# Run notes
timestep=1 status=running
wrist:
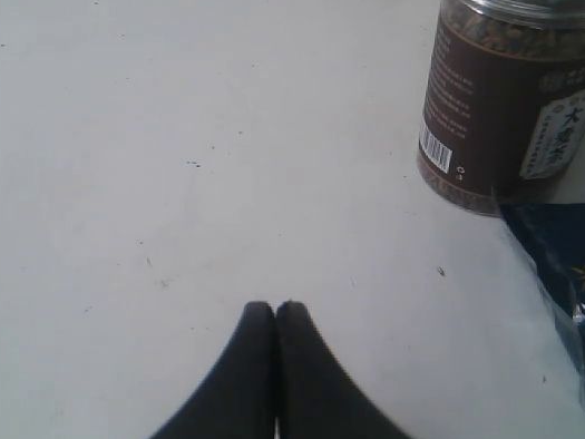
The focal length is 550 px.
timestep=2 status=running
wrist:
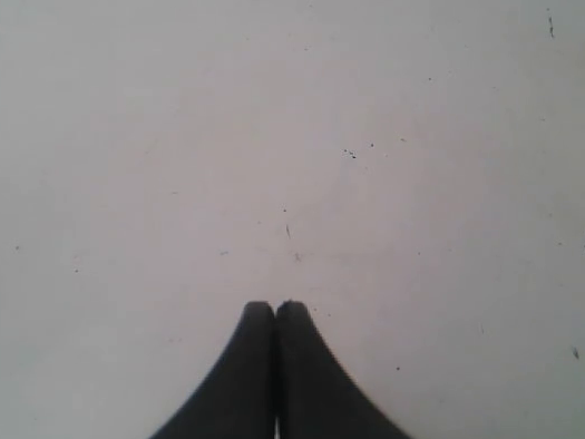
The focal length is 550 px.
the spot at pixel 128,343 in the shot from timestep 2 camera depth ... 24.0 cm
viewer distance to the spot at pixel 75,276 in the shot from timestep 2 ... 25.6 cm
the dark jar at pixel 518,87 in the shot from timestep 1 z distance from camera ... 21.8 cm
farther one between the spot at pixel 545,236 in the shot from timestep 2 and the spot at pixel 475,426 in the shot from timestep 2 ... the spot at pixel 545,236 in the shot from timestep 2
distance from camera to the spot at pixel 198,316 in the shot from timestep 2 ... 25.2 cm
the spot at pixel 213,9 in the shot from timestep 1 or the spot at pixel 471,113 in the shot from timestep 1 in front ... the spot at pixel 471,113 in the shot from timestep 1
